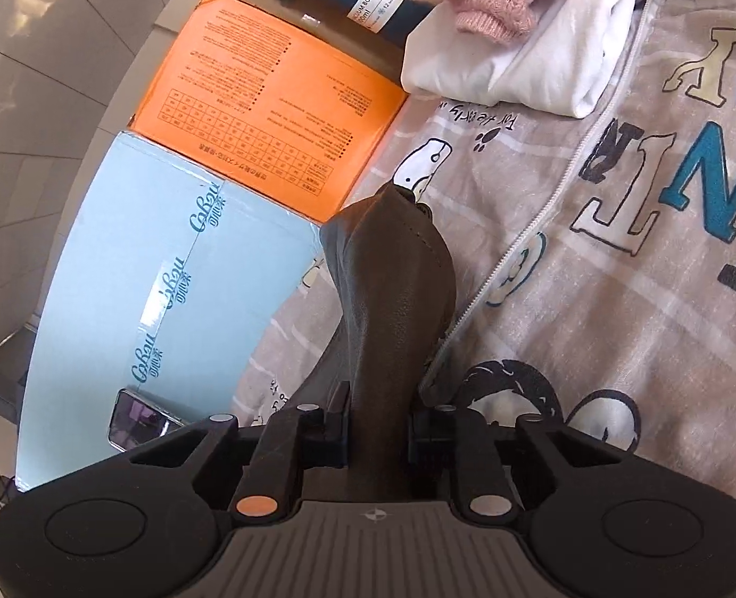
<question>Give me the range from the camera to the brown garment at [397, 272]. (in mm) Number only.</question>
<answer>121</answer>
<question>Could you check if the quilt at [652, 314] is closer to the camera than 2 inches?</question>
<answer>no</answer>
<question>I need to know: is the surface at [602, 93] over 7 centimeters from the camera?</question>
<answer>yes</answer>
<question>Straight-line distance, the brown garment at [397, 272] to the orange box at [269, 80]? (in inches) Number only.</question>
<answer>15.5</answer>
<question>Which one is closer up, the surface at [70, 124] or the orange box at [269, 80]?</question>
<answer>orange box at [269, 80]</answer>
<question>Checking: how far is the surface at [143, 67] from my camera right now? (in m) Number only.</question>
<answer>3.073</answer>
